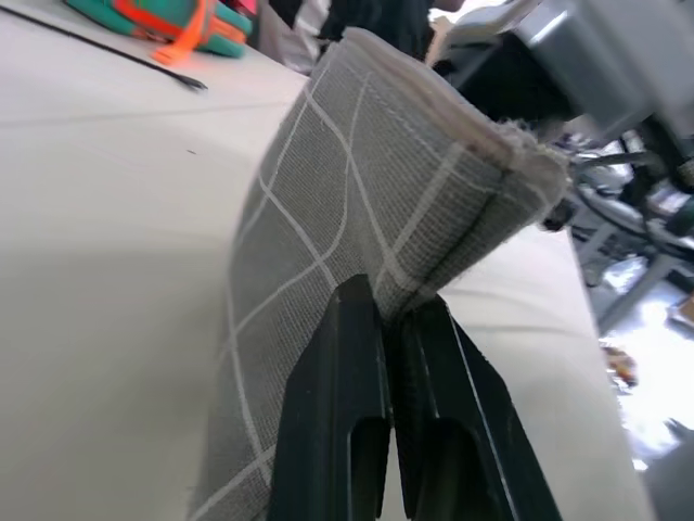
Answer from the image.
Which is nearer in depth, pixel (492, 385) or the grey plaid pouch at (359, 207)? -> Pixel (492, 385).
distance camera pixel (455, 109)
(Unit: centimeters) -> About 7.0 cm.
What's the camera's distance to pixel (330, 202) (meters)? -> About 0.115 m.
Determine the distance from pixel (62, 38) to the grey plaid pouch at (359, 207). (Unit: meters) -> About 0.401 m.
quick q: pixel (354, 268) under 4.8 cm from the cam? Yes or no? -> No.
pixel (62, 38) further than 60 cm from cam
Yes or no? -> No.
